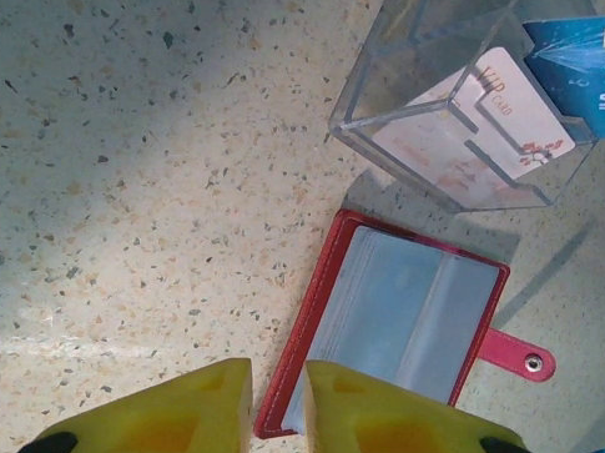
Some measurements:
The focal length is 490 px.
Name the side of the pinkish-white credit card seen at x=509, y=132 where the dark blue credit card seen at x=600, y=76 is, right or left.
right
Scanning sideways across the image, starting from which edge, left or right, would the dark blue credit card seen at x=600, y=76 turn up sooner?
right
